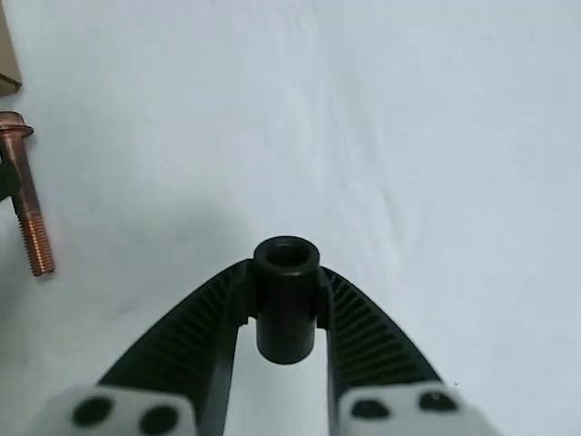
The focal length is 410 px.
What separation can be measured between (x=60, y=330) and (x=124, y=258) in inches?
1.80

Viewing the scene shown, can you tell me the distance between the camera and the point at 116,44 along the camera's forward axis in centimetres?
19.2

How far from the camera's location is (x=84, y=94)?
193 mm

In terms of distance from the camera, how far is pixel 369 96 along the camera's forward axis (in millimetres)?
183

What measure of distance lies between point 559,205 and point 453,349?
77 millimetres

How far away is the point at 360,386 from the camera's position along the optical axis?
0.275 ft

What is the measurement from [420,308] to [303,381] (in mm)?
62

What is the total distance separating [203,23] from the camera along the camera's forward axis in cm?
18.9

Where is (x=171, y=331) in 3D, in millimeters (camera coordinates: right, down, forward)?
(-31, 27, 100)

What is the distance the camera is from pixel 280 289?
0.12m

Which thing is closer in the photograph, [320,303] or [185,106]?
[320,303]

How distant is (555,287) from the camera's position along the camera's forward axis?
0.578ft

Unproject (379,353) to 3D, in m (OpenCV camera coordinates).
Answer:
(0.018, 0.031, 0.094)

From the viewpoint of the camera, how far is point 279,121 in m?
0.19

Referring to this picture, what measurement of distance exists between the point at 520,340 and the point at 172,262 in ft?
0.52

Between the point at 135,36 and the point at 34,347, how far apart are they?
153mm

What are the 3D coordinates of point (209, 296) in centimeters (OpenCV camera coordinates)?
(-2.5, 2.2, 11.5)

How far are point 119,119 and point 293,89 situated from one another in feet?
0.27

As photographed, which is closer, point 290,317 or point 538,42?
point 290,317

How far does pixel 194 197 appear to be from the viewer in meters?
0.19
